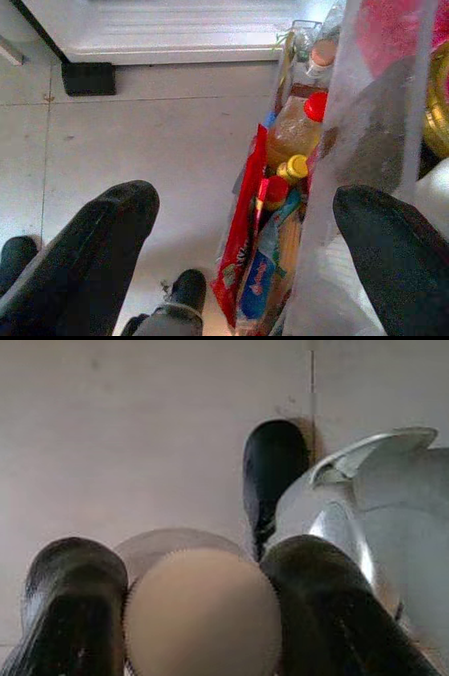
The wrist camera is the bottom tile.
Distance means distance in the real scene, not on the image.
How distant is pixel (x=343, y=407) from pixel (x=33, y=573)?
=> ~574 mm
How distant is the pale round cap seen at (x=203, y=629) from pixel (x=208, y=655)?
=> ~4 mm
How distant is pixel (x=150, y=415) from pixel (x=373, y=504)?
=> ~426 mm
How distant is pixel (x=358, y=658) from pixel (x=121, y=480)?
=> ~597 mm
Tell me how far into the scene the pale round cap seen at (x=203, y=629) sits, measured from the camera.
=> ~86 mm
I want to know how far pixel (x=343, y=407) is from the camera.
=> ~627 mm
